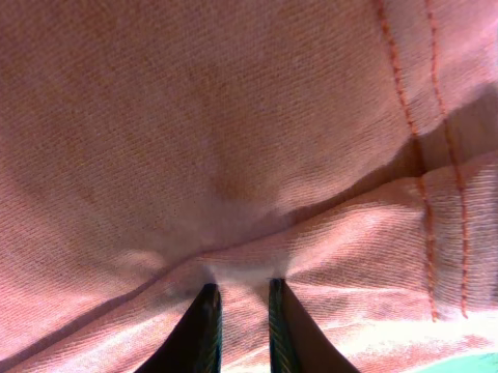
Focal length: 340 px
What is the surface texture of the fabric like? The fabric has a fine, slightly fuzzy texture with soft folds.
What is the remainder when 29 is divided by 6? The remainder is 5.
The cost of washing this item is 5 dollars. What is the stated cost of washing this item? The stated cost of washing this item is 5 dollars.
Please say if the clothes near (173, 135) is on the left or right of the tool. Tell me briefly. Relative to the end effector, the clothes near (173, 135) falls on the left.
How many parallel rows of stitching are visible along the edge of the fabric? There are two parallel rows of stitching.
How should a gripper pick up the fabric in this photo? It should pinch a raised fold gently and lift slowly so that the material does not slip or snag.
